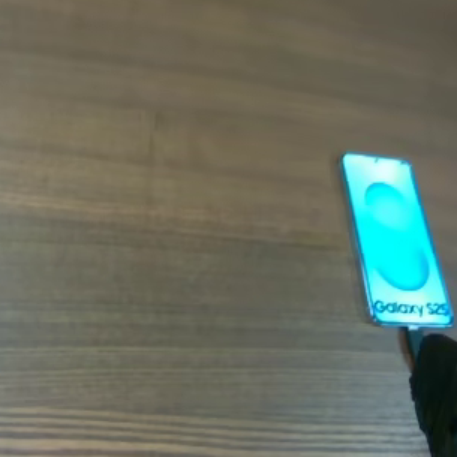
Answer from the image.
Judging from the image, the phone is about 0.144 m long.
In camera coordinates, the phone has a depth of 0.367 m.
